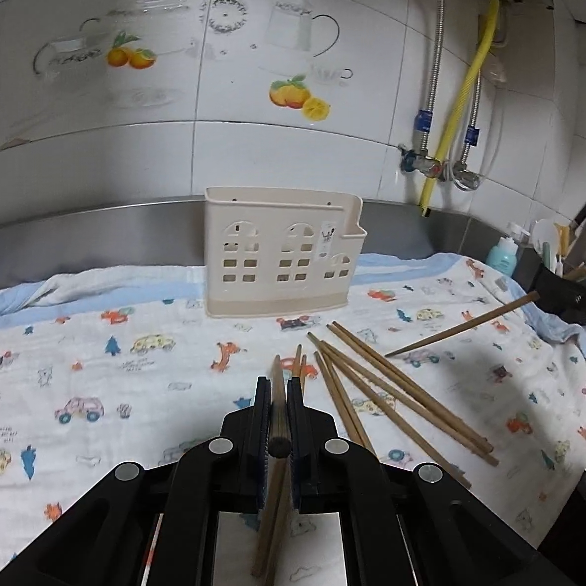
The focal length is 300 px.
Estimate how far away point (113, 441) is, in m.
0.206
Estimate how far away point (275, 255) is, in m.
0.330
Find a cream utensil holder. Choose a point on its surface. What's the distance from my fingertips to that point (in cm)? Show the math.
Where the fingertips would meet: pixel (279, 388), depth ≈ 13.1 cm
Cream utensil holder: pixel (282, 251), depth ≈ 32.9 cm
Ahead = object depth - fingertip depth = 32.9 - 13.1 = 19.8 cm
Right of the fingertips ≈ 0.3 cm
Down from the fingertips ≈ -9.8 cm
Distance = √(ahead² + right² + down²) = √(19.8² + 0.3² + (-9.8)²) = 22.1 cm
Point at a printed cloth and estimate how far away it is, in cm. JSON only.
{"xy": [79, 365], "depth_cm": 26.2}
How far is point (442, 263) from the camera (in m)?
0.578
